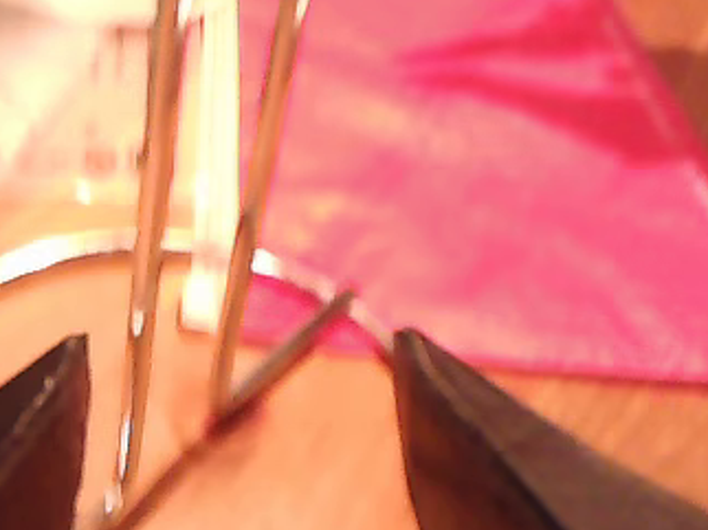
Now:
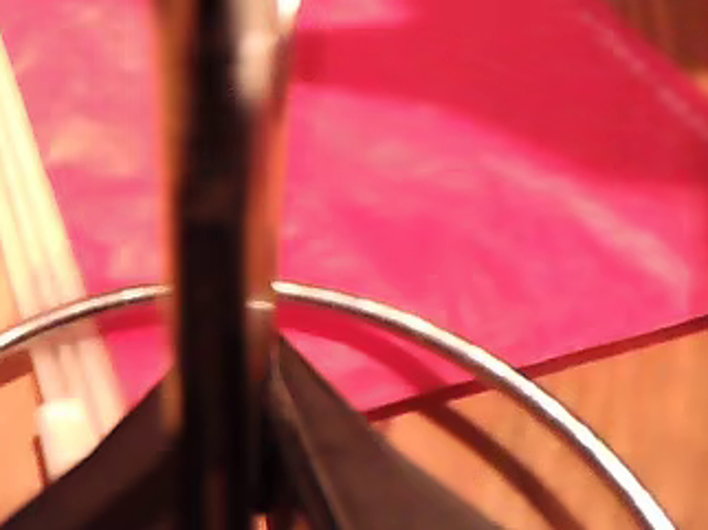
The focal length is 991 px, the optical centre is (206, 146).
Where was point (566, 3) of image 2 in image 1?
[688, 132]
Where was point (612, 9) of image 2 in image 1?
out of view
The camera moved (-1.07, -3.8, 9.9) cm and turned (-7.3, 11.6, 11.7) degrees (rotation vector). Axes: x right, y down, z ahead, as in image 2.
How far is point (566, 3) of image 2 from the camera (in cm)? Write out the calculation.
In image 1: (688, 132)
Lens distortion: small
Corrected for the turn = (688, 132) rotated by (7.3, -11.6, -11.7) degrees = (441, -62)
Disparity in x = 441 - 566 = -125 px
Pixels from centre = 441 - 206 = 235 px
Depth = (focal length * move right - pixels from centre * move ahead) / disparity = (991 * (-1.07) - 235 * 9.9) / (-125) = (-1060.37 - 2326.5) / (-125) = -3386.87 / (-125) = 27.1 cm
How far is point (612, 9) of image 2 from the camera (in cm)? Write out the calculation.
In image 1: out of view, so can't triangulate
Depth by eye: about 26.9 cm
